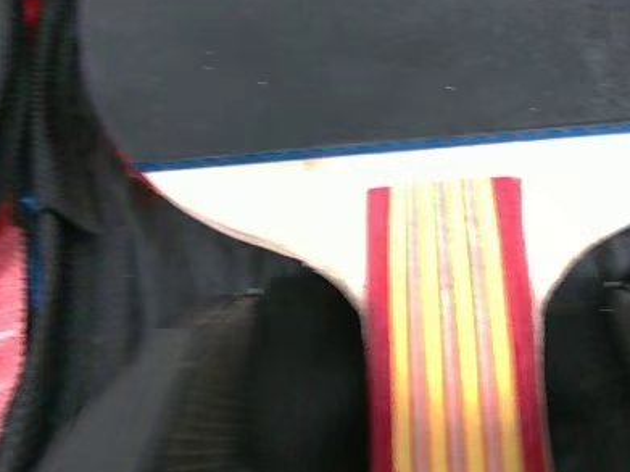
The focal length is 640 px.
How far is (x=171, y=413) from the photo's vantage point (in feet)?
0.230

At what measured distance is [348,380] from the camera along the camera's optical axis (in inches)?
3.89

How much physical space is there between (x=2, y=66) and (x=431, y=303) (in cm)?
11.1

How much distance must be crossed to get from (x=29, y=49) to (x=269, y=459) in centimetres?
11.2

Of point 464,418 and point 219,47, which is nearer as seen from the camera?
point 464,418

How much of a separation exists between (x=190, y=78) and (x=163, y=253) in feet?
0.115

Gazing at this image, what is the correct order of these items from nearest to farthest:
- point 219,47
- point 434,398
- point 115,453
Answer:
point 115,453 < point 434,398 < point 219,47

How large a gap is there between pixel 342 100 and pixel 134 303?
0.055 metres

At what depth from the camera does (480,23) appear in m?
0.120

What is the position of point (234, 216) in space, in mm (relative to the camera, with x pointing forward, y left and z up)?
(115, 14, 3)

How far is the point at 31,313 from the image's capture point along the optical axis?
127mm

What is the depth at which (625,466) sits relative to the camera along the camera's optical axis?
0.280 feet

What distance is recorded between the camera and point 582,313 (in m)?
0.097

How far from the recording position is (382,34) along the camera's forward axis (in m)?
0.123

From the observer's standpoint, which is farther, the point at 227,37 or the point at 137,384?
the point at 227,37

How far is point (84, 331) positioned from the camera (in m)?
0.124

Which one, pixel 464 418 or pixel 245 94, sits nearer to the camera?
pixel 464 418

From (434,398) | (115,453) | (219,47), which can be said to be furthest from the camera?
(219,47)

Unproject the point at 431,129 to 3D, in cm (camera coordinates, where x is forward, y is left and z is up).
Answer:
(11.3, -2.1, 1.9)

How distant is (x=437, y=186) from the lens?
0.108 m

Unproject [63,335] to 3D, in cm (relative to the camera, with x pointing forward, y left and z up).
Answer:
(12.4, 4.8, -1.9)
